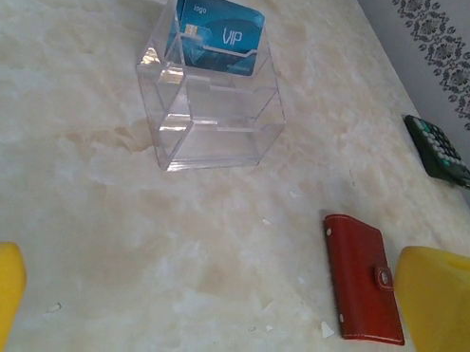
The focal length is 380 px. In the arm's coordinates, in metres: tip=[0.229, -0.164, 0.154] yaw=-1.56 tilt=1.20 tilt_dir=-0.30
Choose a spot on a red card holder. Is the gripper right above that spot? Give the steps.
Red card holder: at (363, 287)
Spot straight below the gripper: (37, 329)
Error right in the picture: about 0.254 m
Error up in the picture: about 0.051 m
Picture right, in the arm's axes = (cos(yaw), sin(yaw)) = (cos(-1.56), sin(-1.56)) = (0.011, -1.000)
Picture up, in the arm's axes = (-sin(yaw), cos(yaw)) = (1.000, 0.011)
Move = error right * picture right + error up * picture up = 0.254 * (0.011, -1.000) + 0.051 * (1.000, 0.011) = (0.054, -0.253) m
Goal = tip + move = (0.229, -0.164) + (0.054, -0.253) = (0.283, -0.417) m
Length of the move = sqrt(0.054^2 + (-0.253)^2) = 0.259 m
Lined up (within 0.02 m)? 0.259 >= 0.02, so no
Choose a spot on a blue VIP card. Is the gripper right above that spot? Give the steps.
Blue VIP card: at (222, 29)
Spot straight below the gripper: (37, 329)
Error right in the picture: about 0.071 m
Error up in the picture: about 0.218 m
Picture right, in the arm's axes = (cos(yaw), sin(yaw)) = (cos(-1.56), sin(-1.56)) = (0.011, -1.000)
Picture up, in the arm's axes = (-sin(yaw), cos(yaw)) = (1.000, 0.011)
Move = error right * picture right + error up * picture up = 0.071 * (0.011, -1.000) + 0.218 * (1.000, 0.011) = (0.219, -0.069) m
Goal = tip + move = (0.229, -0.164) + (0.219, -0.069) = (0.448, -0.233) m
Length of the move = sqrt(0.219^2 + (-0.069)^2) = 0.230 m
Lined up (within 0.02 m)? 0.230 >= 0.02, so no
